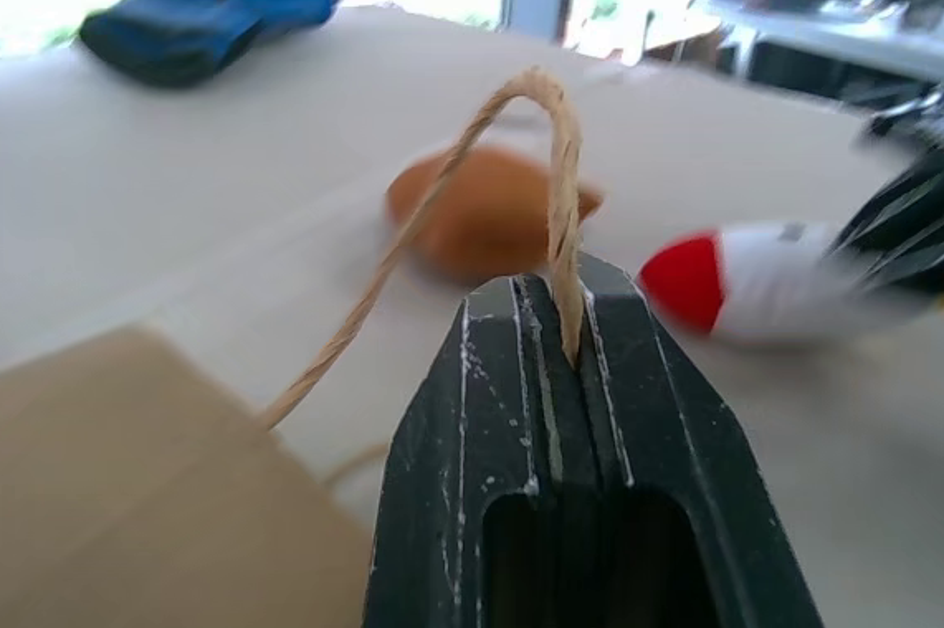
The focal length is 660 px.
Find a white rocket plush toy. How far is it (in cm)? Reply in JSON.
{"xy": [758, 285], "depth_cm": 25.3}
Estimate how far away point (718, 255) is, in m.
0.263
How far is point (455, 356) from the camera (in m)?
0.069
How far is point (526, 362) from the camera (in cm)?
6.8
